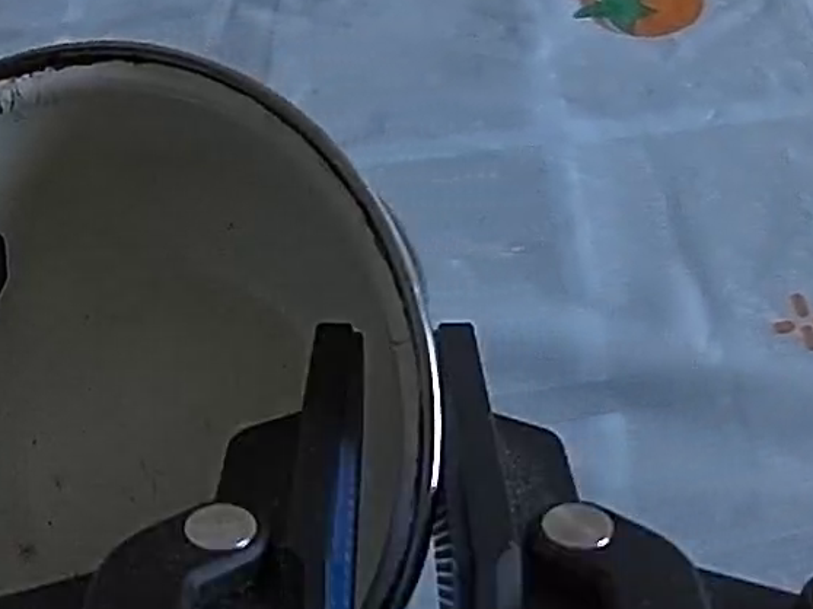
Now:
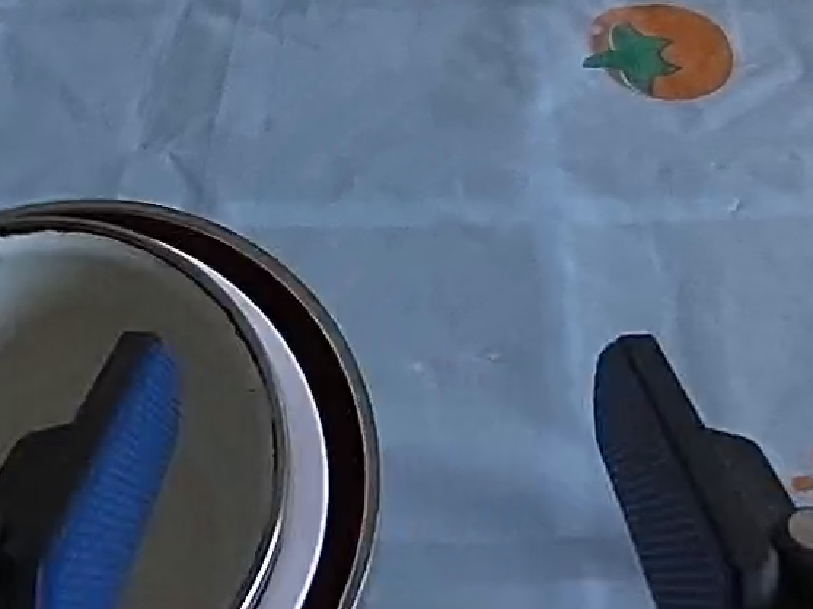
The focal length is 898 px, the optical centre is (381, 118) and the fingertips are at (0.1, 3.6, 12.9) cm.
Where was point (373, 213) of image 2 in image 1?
[407, 150]
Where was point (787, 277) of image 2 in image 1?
[759, 168]
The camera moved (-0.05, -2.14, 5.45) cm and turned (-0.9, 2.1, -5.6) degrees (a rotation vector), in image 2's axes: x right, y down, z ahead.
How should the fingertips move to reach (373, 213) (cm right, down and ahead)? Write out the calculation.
Match in image 1: (407, 150)
Lens distortion: small
Corrected for the turn = (407, 150) rotated by (0.9, -2.1, 5.6) degrees = (372, 137)
Parallax in y = 137 − 213 = -76 px
Pixels from centre = 137 − 118 = 19 px
Depth = (focal length × move down − pixels from centre × move ahead) / parallax = (898 × (-2.14) − 19 × 5.45) / (-76) = (-1921.72 − 103.55) / (-76) = -2025.27 / (-76) = 26.6 cm
Right of the camera = (x − centre x) × depth / focal length = (373 − 381) × 26.6 / 898 = -0.2 cm
Down from the camera = (y − centre y) × depth / focal length = (213 − 118) × 26.6 / 898 = 2.8 cm
Offset = (right, down, depth) − fingertips = (-0.2, 2.8, 26.6) − (0.1, 3.6, 12.9) = (-0.3, -0.8, 13.7) cm
Between the fingers? no
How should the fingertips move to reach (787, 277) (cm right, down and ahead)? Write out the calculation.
Match in image 1: (759, 168)
Lens distortion: too large to triangulate
Depth ≈ 23.6 cm
Right of the camera ≈ 11.7 cm
Down from the camera ≈ 4.6 cm
Offset = (right, down, depth) − fingertips = (11.7, 4.6, 23.6) − (0.1, 3.6, 12.9) = (11.6, 1.0, 10.7) cm
Between the fingers? no
